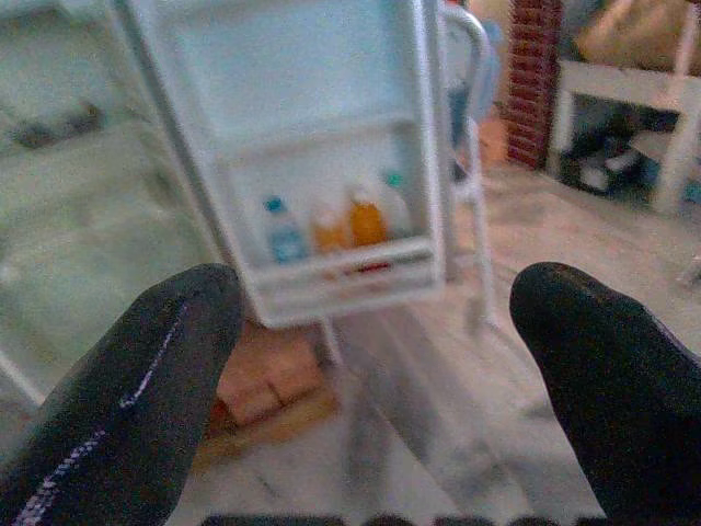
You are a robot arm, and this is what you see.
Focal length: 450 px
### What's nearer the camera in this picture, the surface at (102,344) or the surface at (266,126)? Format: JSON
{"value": "surface at (102,344)"}

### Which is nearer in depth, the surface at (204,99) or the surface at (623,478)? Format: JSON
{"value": "surface at (623,478)"}

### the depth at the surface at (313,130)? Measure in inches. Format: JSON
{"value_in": 25.7}

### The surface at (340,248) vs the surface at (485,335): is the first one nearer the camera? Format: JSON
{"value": true}

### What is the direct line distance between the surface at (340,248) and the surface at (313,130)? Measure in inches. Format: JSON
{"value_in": 8.3}

